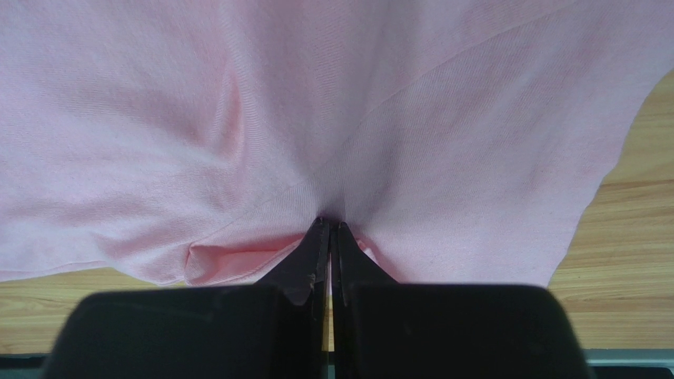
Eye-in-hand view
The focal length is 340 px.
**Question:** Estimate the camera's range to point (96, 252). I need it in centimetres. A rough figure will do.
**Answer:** 16

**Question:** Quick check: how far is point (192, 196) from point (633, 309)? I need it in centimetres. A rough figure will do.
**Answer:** 25

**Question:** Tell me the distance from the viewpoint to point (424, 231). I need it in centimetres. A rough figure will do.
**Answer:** 15

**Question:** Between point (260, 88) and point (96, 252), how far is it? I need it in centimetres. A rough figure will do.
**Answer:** 13

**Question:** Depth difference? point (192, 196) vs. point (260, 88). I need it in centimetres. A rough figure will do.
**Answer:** 3

